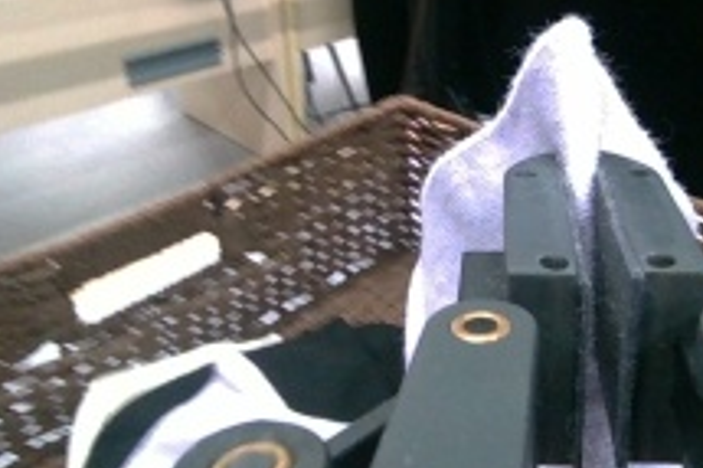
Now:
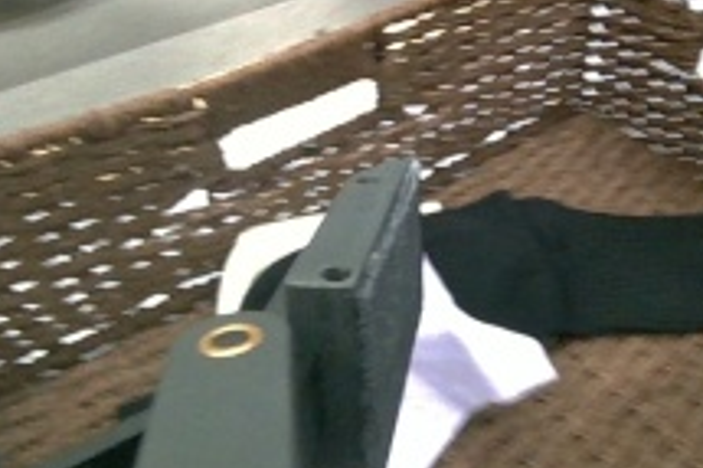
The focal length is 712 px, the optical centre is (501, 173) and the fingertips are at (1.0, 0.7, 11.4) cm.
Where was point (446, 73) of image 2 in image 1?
[282, 223]
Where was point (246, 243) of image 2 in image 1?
[97, 393]
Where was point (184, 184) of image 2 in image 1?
[37, 339]
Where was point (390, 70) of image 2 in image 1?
[229, 223]
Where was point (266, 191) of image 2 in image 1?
[117, 340]
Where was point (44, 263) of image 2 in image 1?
out of view
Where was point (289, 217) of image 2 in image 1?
[139, 364]
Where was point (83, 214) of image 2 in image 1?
out of view
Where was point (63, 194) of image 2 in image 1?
out of view
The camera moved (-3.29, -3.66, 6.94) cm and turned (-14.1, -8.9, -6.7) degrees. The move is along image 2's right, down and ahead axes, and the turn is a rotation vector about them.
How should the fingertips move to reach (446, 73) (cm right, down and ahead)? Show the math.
Match in image 1: (282, 223)
Lens distortion: small
Corrected for the turn = (282, 223) rotated by (14.1, 8.9, 6.7) degrees = (402, 29)
Parallax in x = 402 - 446 = -44 px
Pixels from centre = 402 - 501 = -99 px
Depth = (focal length × move right - pixels from centre × move ahead) / parallax = (712 × (-3.29) - (-99) × 6.94) / (-44) = (-2342.48 - (-687.06)) / (-44) = -1655.42 / (-44) = 37.6 cm
Right of the camera = (x - centre x) × depth / focal length = (446 - 501) × 37.6 / 712 = -2.9 cm
Down from the camera = (y - centre y) × depth / focal length = (73 - 173) × 37.6 / 712 = -5.3 cm
Offset = (right, down, depth) - fingertips = (-2.9, -5.3, 37.6) - (1.0, 0.7, 11.4) = (-3.9, -6.0, 26.2) cm
Between the fingers? no
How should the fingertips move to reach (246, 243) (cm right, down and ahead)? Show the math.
Match in image 1: (97, 393)
Lens distortion: small
Corrected for the turn = (97, 393) rotated by (14.1, 8.9, 6.7) degrees = (233, 166)
Parallax in y = 166 - 243 = -77 px
Pixels from centre = 166 - 173 = -7 px
Depth = (focal length × move down - pixels from centre × move ahead) / parallax = (712 × (-3.66) - (-7) × 6.94) / (-77) = (-2605.92 - (-48.58)) / (-77) = -2557.34 / (-77) = 33.2 cm
Right of the camera = (x - centre x) × depth / focal length = (246 - 501) × 33.2 / 712 = -11.9 cm
Down from the camera = (y - centre y) × depth / focal length = (243 - 173) × 33.2 / 712 = 3.3 cm
Offset = (right, down, depth) - fingertips = (-11.9, 3.3, 33.2) - (1.0, 0.7, 11.4) = (-12.9, 2.6, 21.8) cm
Between the fingers? no
